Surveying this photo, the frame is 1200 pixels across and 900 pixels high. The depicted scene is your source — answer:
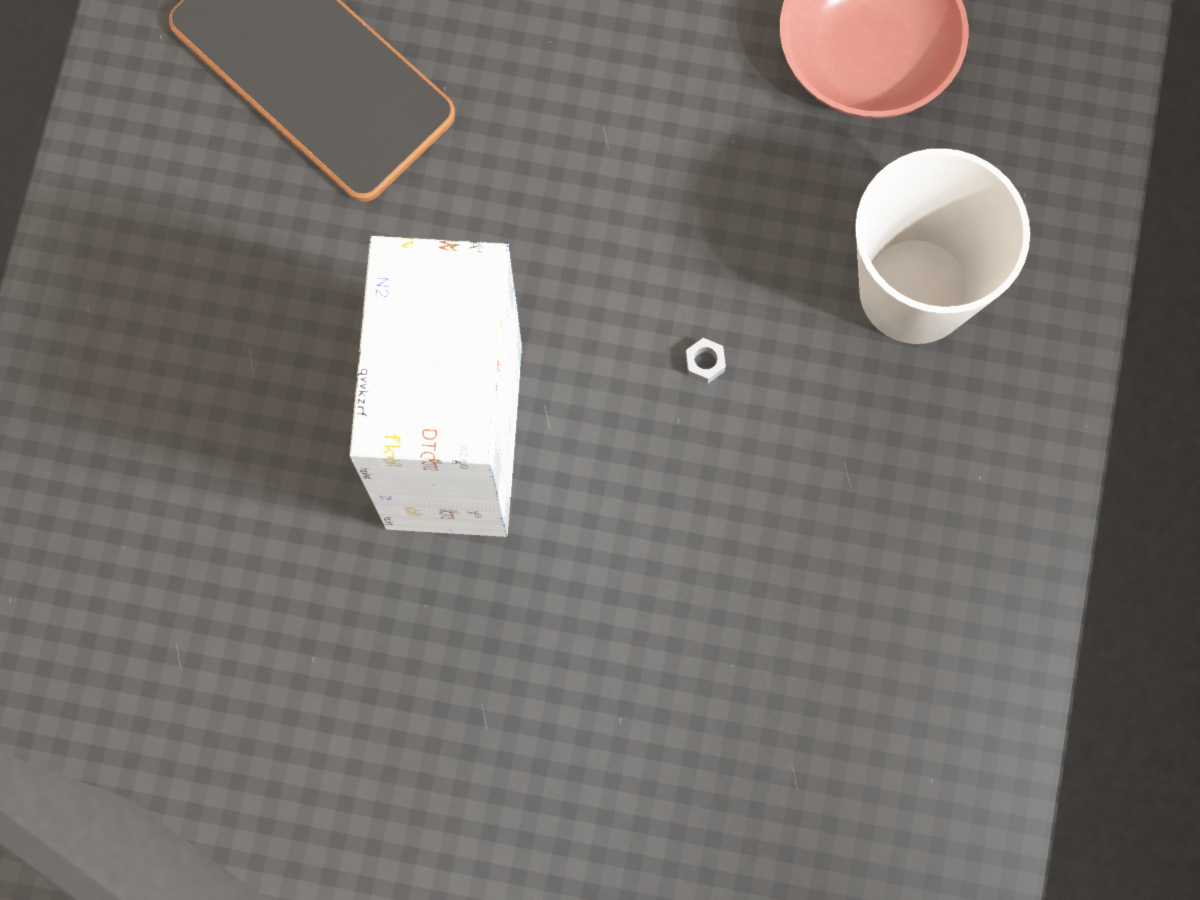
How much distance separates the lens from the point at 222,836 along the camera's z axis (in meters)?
1.046

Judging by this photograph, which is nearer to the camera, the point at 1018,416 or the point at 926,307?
the point at 926,307

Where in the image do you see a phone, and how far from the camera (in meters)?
(321, 83), 1.134 meters

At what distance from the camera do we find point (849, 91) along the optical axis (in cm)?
113.6

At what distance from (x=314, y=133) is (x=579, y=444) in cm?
22.2

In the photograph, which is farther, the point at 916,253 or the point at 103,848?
the point at 916,253

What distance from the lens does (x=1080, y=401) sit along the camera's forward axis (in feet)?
3.605

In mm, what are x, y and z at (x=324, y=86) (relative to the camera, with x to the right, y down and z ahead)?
(-149, -196, 1133)

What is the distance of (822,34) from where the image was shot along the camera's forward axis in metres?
1.145

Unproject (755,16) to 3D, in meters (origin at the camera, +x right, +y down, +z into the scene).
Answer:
(0.085, -0.238, 1.152)

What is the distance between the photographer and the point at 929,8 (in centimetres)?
114.0

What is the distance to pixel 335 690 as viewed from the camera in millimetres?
1063

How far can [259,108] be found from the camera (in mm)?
1131

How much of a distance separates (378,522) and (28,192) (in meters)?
0.264

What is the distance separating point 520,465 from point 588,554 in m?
0.059

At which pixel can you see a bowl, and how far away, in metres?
(874,51), 1.142 metres

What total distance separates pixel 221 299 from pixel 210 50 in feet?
0.457

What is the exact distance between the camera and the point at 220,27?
1.142 metres

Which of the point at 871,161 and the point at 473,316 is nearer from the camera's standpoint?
the point at 473,316
